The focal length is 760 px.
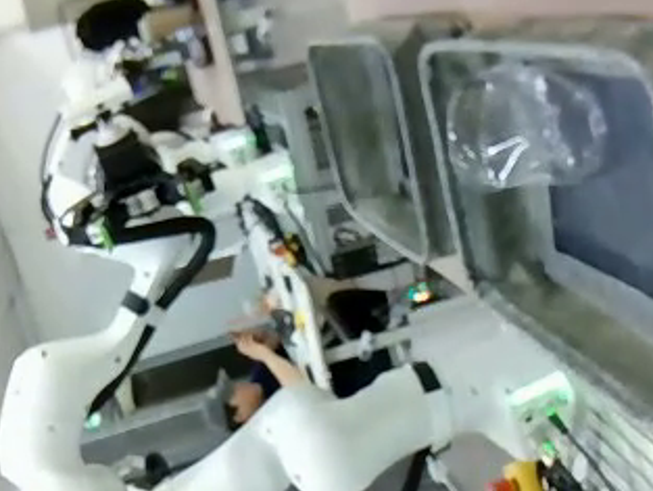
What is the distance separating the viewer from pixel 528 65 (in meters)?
0.545

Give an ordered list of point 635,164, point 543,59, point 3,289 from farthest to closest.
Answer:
point 3,289 > point 543,59 > point 635,164

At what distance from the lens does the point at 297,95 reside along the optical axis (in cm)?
234.2

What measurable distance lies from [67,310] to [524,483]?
229.35 inches

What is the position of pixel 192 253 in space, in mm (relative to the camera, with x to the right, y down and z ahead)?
(-160, 9, 910)

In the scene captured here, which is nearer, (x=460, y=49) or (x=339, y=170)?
(x=460, y=49)

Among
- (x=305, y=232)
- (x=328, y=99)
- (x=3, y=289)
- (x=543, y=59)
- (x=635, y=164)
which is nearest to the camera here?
(x=635, y=164)

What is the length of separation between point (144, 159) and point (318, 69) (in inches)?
10.20

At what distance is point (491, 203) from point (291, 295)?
2151 mm

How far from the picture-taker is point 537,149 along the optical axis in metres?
0.528

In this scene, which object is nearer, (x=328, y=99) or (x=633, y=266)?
(x=633, y=266)

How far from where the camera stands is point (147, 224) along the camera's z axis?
83.6 centimetres

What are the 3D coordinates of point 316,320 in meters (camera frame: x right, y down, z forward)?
(-0.035, 0.257, 2.627)

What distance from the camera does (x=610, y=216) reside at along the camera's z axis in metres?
0.545

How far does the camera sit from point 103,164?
2.559 feet

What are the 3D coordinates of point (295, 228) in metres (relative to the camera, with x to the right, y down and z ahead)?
(-0.107, -0.059, 2.641)

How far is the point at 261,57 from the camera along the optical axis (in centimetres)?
236.6

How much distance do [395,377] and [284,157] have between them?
144.0 centimetres

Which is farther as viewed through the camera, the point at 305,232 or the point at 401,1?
the point at 305,232

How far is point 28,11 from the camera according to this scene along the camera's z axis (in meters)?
5.648

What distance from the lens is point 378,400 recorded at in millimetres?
939

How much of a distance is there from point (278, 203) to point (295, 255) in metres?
0.312

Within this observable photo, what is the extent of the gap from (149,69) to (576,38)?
223.3 centimetres
